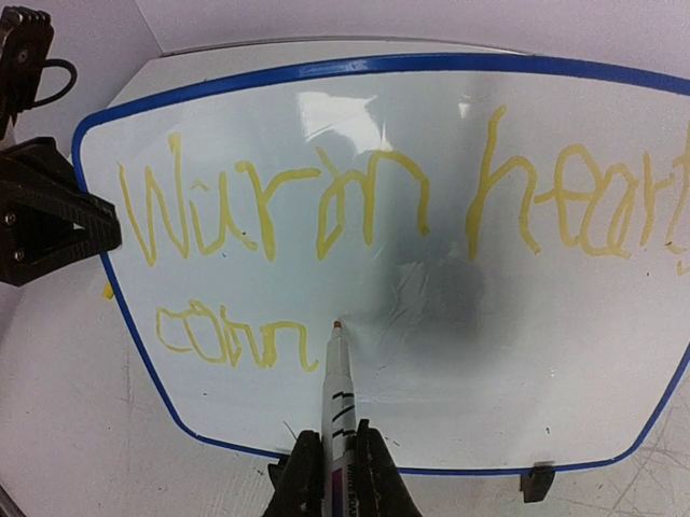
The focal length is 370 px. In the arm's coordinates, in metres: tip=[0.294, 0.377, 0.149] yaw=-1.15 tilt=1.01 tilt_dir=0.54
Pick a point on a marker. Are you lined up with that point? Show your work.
Marker: at (339, 424)
Spot straight below the gripper: (386, 449)
Offset right in the picture ≈ -0.001 m
Offset up in the picture ≈ 0.005 m
Picture right, in the arm's axes = (cos(yaw), sin(yaw)) = (cos(-1.15), sin(-1.15)) = (0.408, -0.913)
Picture up, in the arm's axes = (-sin(yaw), cos(yaw)) = (0.913, 0.408)
Move = offset right × picture right + offset up × picture up = -0.001 × (0.408, -0.913) + 0.005 × (0.913, 0.408) = (0.004, 0.003) m
Target = tip + move = (0.294, 0.377) + (0.004, 0.003) = (0.298, 0.380) m
Length of the move = √(0.004² + 0.003²) = 0.005 m
Lined up (within 0.02 m)? 0.005 < 0.02, so yes
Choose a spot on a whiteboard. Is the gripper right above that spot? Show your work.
Whiteboard: at (482, 209)
Spot straight below the gripper: (386, 449)
Offset right in the picture ≈ 0.049 m
Offset up in the picture ≈ 0.071 m
Picture right, in the arm's axes = (cos(yaw), sin(yaw)) = (cos(-1.15), sin(-1.15)) = (0.408, -0.913)
Picture up, in the arm's axes = (-sin(yaw), cos(yaw)) = (0.913, 0.408)
Move = offset right × picture right + offset up × picture up = 0.049 × (0.408, -0.913) + 0.071 × (0.913, 0.408) = (0.085, -0.016) m
Target = tip + move = (0.294, 0.377) + (0.085, -0.016) = (0.379, 0.361) m
Length of the move = √(0.085² + (-0.016)²) = 0.086 m
Lined up (within 0.02 m)? 0.086 ≥ 0.02, so no
